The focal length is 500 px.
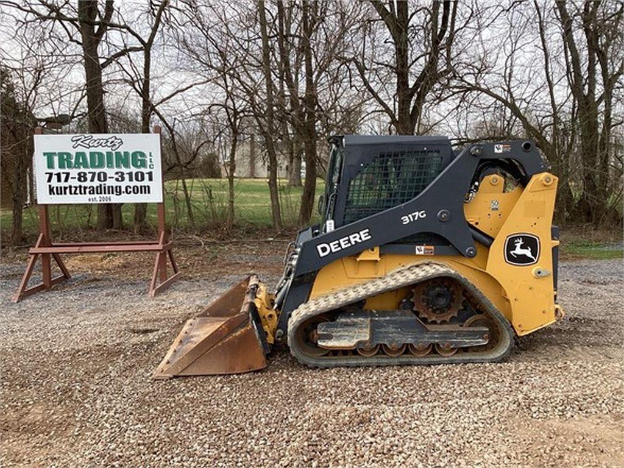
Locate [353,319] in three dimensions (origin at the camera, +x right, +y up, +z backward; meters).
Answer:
(0.36, -0.74, -4.35)

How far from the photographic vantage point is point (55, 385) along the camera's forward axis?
4121 mm

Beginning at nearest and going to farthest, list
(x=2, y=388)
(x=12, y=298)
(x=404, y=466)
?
(x=404, y=466) → (x=2, y=388) → (x=12, y=298)

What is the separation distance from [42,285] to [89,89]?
582 cm

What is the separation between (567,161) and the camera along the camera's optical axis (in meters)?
14.1

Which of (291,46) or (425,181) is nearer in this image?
(425,181)

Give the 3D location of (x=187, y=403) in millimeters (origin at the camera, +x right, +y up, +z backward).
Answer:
(-916, -1243, -3691)

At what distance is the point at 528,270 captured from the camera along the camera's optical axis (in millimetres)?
4473

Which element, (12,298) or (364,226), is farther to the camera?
(12,298)

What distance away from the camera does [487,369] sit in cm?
414

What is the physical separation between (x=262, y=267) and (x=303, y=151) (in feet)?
14.2

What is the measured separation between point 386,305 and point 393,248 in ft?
1.70

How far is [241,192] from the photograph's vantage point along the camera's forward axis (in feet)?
43.7

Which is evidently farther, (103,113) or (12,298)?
(103,113)

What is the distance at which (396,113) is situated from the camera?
13.3 metres

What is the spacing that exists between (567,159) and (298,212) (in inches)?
304

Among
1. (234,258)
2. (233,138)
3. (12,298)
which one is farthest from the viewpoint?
(233,138)

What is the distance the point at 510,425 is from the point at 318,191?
12.2 metres

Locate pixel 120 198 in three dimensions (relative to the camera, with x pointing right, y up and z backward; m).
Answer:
(-2.98, 0.54, -7.81)

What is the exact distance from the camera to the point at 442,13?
43.3 ft

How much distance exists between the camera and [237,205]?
44.1ft

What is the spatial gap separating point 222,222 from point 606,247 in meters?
9.39

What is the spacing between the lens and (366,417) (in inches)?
133
